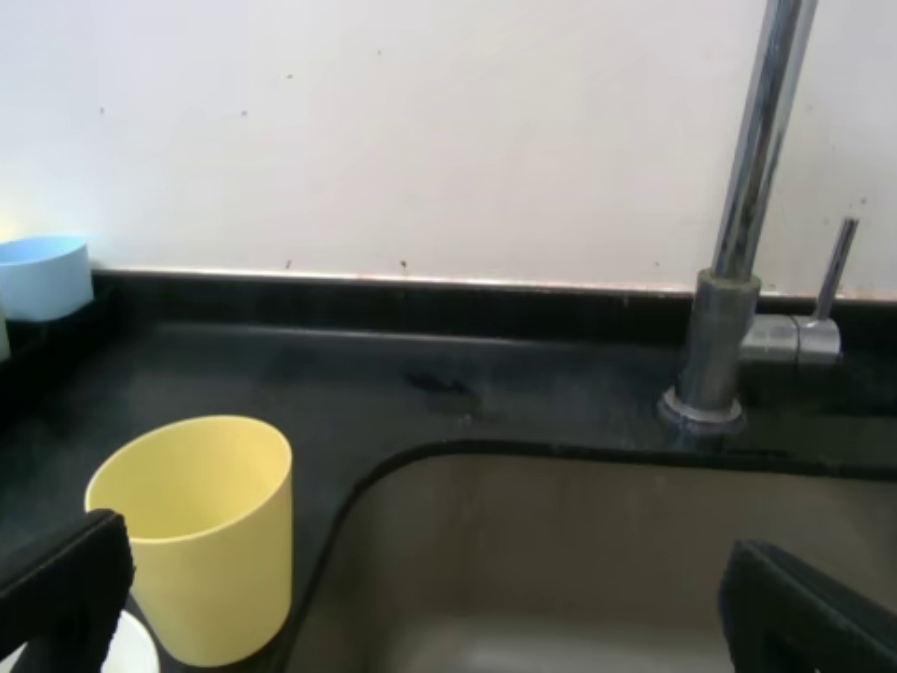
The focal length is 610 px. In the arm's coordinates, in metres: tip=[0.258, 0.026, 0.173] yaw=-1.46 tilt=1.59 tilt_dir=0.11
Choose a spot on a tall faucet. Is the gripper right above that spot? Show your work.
Tall faucet: at (733, 335)
Spot straight below the gripper: below the image
Gap right in the image ≈ 0.179 m
Gap up in the image ≈ 0.270 m
Image right, in the arm's axes = (cos(yaw), sin(yaw)) = (cos(-1.46), sin(-1.46)) = (0.111, -0.994)
Image up, in the arm's axes = (-sin(yaw), cos(yaw)) = (0.994, 0.111)
Move = gap right × image right + gap up × image up = 0.179 × (0.111, -0.994) + 0.270 × (0.994, 0.111) = (0.288, -0.148) m
New position = tip + move = (0.258, 0.026) + (0.288, -0.148) = (0.546, -0.122) m
Length of the move = √(0.288² + (-0.148)²) = 0.324 m
Lined up (within 0.02 m)? 0.324 ≥ 0.02, so no
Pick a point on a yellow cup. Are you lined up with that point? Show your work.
Yellow cup: at (193, 483)
Spot straight below the gripper: below the image
Gap right in the image ≈ -0.112 m
Gap up in the image ≈ 0.141 m
Image right, in the arm's axes = (cos(yaw), sin(yaw)) = (cos(-1.46), sin(-1.46)) = (0.111, -0.994)
Image up, in the arm's axes = (-sin(yaw), cos(yaw)) = (0.994, 0.111)
Move = gap right × image right + gap up × image up = -0.112 × (0.111, -0.994) + 0.141 × (0.994, 0.111) = (0.128, 0.127) m
New position = tip + move = (0.258, 0.026) + (0.128, 0.127) = (0.386, 0.153) m
Length of the move = √(0.128² + 0.127²) = 0.180 m
Lined up (within 0.02 m)? 0.180 ≥ 0.02, so no
